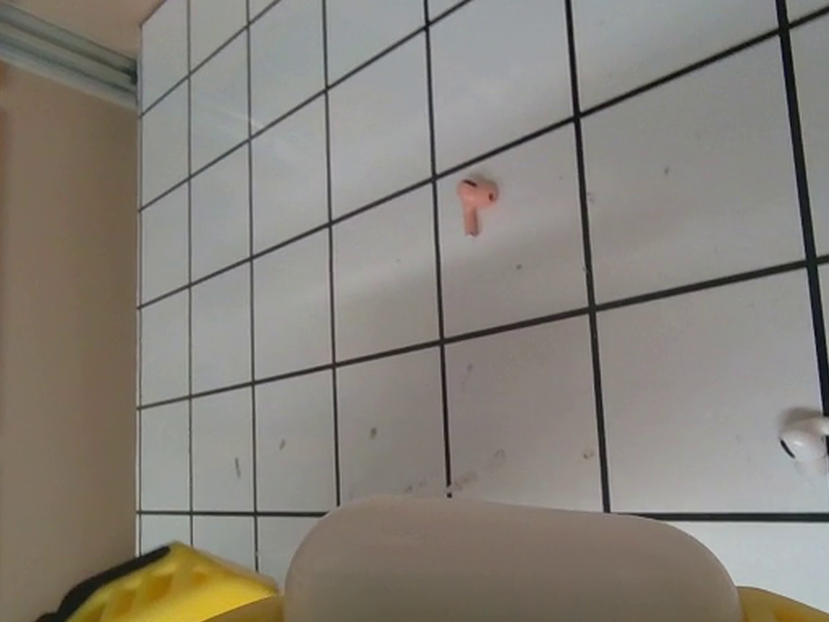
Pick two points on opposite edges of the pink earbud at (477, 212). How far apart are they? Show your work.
Physical size ≈ 3.1 cm
Endpoints: (477, 178), (477, 235)
Size in pixels = 235 - 178 = 57 px
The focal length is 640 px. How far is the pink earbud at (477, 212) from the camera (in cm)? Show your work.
Distance from the camera = focal length · physical size / size in pixels = 640 · 3.1 / 57 = 34.8 cm
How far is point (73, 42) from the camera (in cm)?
67.0
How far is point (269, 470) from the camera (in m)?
0.476
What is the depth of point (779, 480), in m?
0.256
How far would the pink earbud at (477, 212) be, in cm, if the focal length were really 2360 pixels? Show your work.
Distance from the camera = focal length · physical size / size in pixels = 2360 · 3.1 / 57 = 128.4 cm
